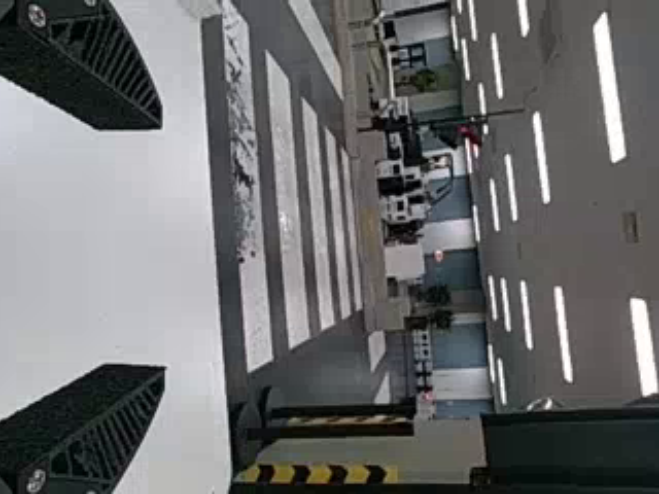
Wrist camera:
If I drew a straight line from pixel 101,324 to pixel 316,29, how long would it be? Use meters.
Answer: 5.46 m.
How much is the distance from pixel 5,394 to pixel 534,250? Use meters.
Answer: 7.80 m.
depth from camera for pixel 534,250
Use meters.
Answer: 7.26 m.
